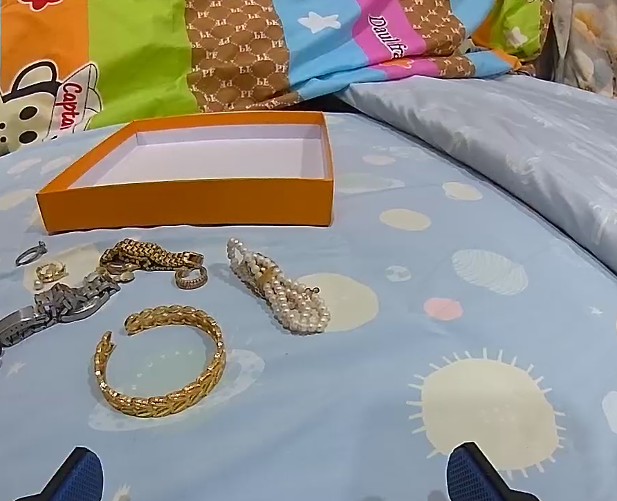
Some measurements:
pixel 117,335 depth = 18 cm
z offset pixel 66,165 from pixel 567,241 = 12 cm
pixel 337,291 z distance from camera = 21 cm
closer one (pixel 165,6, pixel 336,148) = pixel 336,148
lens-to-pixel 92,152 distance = 34 cm
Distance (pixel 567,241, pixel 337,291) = 19 cm
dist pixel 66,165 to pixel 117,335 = 31 cm
